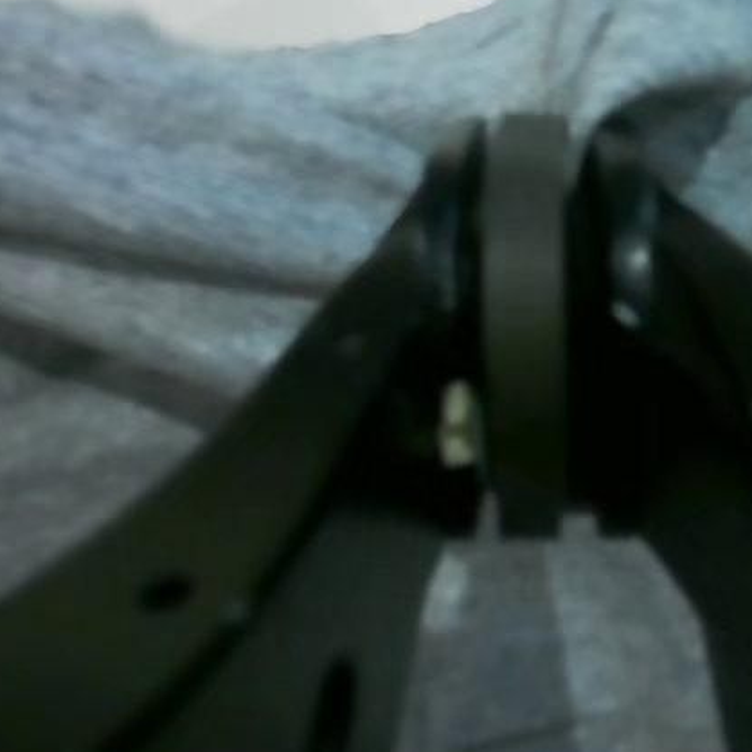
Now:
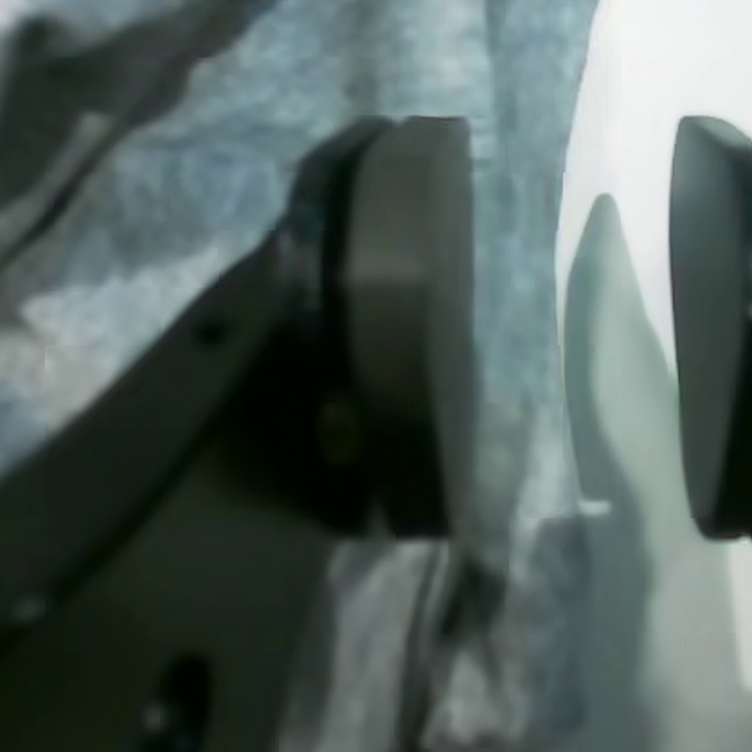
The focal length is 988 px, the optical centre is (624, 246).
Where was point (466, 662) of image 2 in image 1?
out of view
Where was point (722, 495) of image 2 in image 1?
on the gripper
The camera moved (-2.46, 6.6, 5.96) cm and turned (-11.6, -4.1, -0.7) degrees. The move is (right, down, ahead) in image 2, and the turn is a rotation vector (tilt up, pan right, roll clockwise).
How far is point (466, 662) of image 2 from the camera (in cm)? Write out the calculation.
Match in image 1: out of view, so can't triangulate
Estimated depth ≈ 13.1 cm
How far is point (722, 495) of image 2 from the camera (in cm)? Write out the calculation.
Match in image 1: it moves with the camera, so can't triangulate
Estimated depth ≈ 9.3 cm
